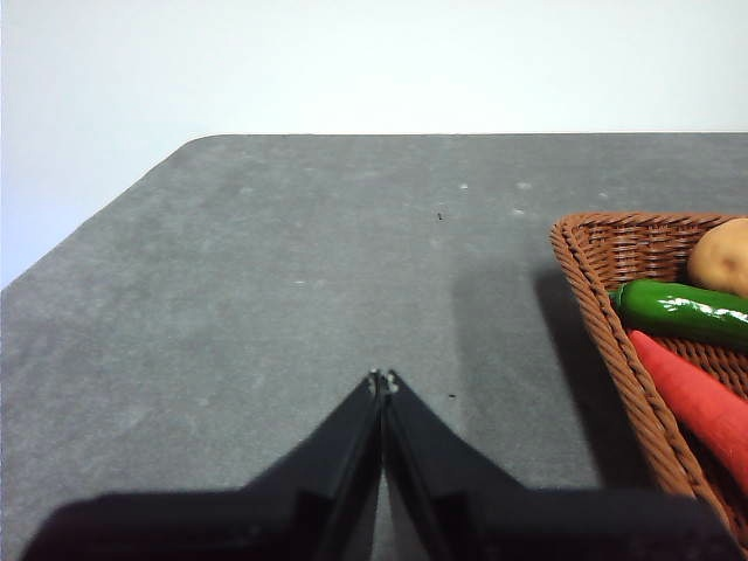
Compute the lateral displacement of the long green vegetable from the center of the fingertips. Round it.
18 centimeters right to line up with the long green vegetable.
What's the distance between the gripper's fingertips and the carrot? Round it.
I estimate 19 centimeters.
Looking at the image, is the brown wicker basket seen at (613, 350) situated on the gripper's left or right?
Right, no doubt.
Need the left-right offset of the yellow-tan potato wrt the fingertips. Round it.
21 centimeters right, approximately.
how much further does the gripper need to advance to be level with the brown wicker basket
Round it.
Looks like 11 centimeters.
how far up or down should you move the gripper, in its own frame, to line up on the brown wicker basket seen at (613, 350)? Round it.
The up/down offset of the brown wicker basket seen at (613, 350) from the tool axis, in the end effector's frame, is 4 centimeters down.
